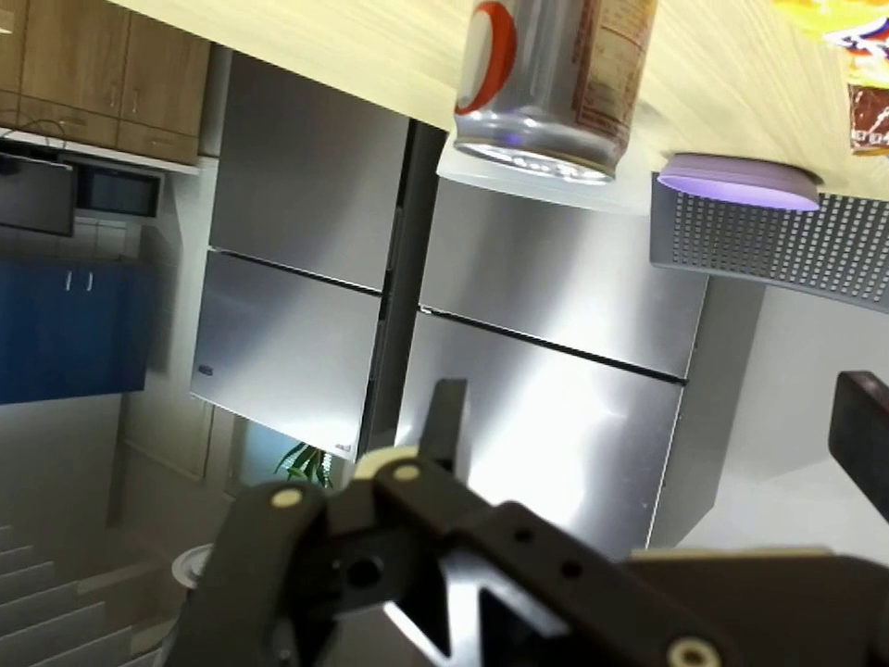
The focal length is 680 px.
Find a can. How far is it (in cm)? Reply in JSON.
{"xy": [557, 49], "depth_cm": 18.2}
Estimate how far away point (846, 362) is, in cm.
225.6
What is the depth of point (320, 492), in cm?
11.2
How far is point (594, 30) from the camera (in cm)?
17.9
